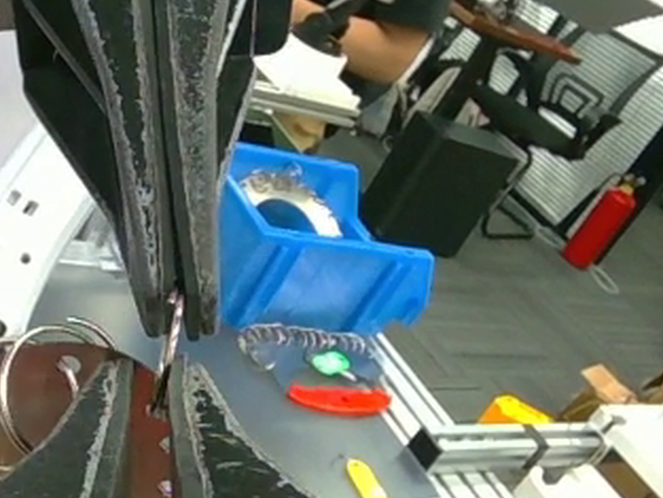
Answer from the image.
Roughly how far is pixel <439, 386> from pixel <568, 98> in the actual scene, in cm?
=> 201
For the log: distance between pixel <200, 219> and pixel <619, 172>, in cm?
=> 443
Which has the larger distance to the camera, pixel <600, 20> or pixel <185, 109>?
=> pixel <600, 20>
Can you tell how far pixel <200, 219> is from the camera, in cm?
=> 15
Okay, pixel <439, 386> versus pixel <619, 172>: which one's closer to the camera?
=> pixel <439, 386>
